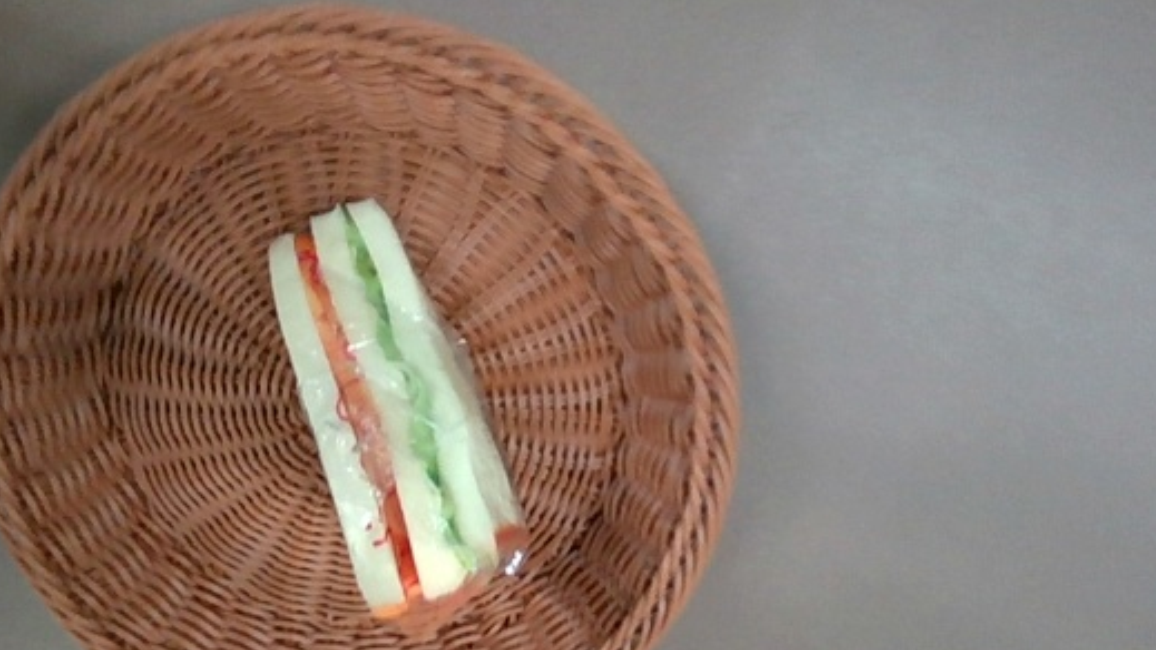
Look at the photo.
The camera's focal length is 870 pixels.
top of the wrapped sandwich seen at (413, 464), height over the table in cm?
About 13.2 cm.

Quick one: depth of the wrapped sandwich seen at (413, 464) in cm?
About 26.2 cm.

